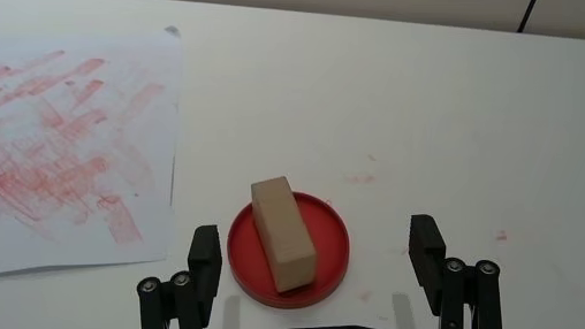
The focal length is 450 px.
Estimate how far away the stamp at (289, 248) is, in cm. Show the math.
Real span ≈ 5.3 cm
Edge pixels: (267, 180), (301, 286)
Apparent span = sqrt((301 - 267)^2 + (286 - 180)^2) = 111 px
Distance from the camera = focal length * real span / apparent span = 450 * 5.3 / 111 = 21.5 cm
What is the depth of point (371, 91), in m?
0.336
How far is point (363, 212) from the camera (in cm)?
26.3
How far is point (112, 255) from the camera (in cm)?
22.8
